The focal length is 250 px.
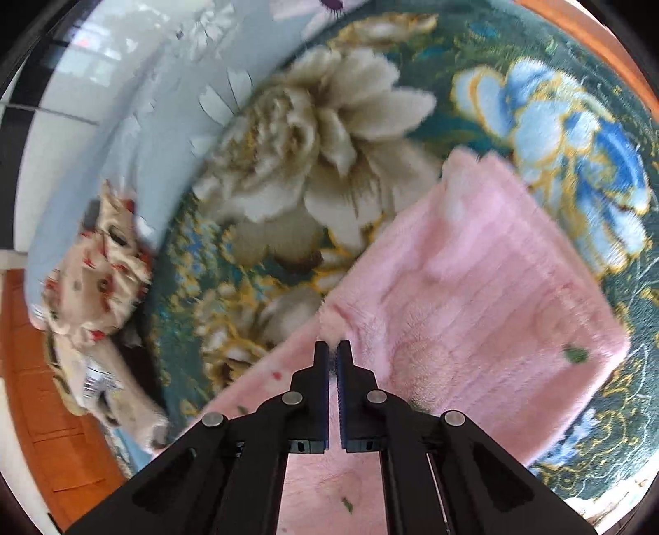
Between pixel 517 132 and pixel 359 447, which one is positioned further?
pixel 517 132

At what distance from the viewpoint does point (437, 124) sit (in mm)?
144

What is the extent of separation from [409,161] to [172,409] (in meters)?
0.44

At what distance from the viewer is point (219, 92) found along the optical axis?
0.20m

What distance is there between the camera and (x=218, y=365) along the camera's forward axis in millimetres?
243

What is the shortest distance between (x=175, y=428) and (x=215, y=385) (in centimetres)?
18.9

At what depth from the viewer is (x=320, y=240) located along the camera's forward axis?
189 mm

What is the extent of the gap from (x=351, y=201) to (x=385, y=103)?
0.296 ft

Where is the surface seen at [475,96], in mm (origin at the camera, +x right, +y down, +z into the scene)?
(110, -138, 127)

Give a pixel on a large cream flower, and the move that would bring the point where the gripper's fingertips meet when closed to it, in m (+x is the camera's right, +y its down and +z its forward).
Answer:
(321, 152), offset (-0.006, -0.142, 0.060)

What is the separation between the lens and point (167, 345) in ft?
0.98

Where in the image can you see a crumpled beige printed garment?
(95,280)

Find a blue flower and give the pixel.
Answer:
[577,136]

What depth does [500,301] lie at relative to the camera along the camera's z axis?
0.11 meters

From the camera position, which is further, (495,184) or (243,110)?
(243,110)

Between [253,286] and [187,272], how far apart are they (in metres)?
0.12

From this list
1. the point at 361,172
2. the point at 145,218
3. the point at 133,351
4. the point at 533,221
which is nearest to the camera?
the point at 533,221

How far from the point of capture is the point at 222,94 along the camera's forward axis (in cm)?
20.2

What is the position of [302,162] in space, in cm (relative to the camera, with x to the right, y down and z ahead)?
(-2.2, -10.1, 19.8)

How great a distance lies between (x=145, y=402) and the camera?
27.2 cm
